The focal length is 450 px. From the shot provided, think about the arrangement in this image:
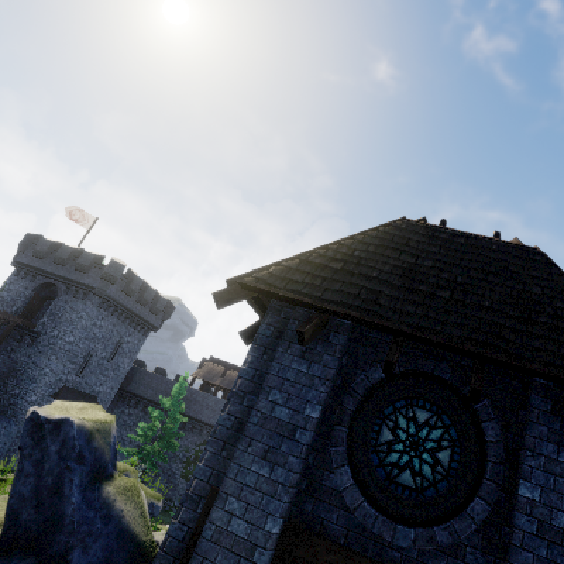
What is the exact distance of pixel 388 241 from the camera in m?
9.08

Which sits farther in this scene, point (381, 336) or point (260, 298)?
point (260, 298)

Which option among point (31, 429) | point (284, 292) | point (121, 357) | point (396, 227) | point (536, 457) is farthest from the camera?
point (121, 357)

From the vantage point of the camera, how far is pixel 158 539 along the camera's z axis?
844cm

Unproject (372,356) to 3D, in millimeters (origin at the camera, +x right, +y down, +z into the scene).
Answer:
(1524, 1179, 7419)

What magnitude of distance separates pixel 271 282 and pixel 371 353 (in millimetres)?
2045

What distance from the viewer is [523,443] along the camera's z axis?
6252mm

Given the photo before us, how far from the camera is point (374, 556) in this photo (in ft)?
21.0

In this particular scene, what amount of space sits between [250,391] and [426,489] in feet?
9.82

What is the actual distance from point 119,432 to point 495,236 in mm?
50218

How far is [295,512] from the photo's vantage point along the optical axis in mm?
6857

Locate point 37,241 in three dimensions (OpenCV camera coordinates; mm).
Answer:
(-22915, -4162, 46447)

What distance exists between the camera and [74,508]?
7.38m

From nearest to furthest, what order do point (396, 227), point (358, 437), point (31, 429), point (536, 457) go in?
point (536, 457) < point (358, 437) < point (31, 429) < point (396, 227)

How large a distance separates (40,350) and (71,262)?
7.81 metres

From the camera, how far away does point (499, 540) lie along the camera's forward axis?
19.9 feet

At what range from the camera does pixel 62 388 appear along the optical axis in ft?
138

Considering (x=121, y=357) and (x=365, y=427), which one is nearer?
(x=365, y=427)

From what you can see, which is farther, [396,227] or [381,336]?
[396,227]

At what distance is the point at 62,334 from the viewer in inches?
1636

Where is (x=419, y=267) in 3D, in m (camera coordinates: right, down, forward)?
(2.63, -0.28, 8.30)

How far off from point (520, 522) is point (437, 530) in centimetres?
107

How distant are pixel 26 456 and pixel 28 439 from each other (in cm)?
24
